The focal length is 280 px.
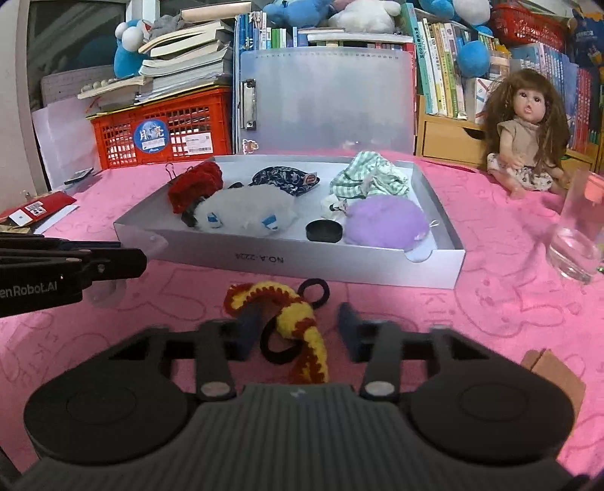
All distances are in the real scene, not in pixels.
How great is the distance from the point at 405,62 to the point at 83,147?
74.0 cm

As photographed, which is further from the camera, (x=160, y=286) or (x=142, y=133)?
(x=142, y=133)

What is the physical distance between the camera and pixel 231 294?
18.3 centimetres

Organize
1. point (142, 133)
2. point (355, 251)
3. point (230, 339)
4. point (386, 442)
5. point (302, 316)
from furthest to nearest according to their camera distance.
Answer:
point (142, 133), point (355, 251), point (302, 316), point (230, 339), point (386, 442)

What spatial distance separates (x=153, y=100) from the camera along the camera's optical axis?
47.8 centimetres

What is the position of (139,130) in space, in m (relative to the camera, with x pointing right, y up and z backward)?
(-0.362, 0.253, -0.532)

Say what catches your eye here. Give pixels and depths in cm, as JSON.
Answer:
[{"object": "white box", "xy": [264, 260], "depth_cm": 20.6}, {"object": "pink cloth", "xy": [490, 302], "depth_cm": 17.3}]

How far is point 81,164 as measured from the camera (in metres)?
0.519

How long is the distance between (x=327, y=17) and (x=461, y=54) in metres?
0.301

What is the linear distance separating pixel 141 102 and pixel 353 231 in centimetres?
53.3

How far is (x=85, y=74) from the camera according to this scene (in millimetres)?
468

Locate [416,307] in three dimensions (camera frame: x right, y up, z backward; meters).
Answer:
(0.080, -0.045, -0.177)

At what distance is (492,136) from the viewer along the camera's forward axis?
16.09 inches

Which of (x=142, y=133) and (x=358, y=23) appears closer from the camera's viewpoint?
(x=358, y=23)

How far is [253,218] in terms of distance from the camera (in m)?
0.234

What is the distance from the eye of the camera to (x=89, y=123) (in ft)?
1.696

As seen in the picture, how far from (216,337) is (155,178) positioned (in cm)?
46.7

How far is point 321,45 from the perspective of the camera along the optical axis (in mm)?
454
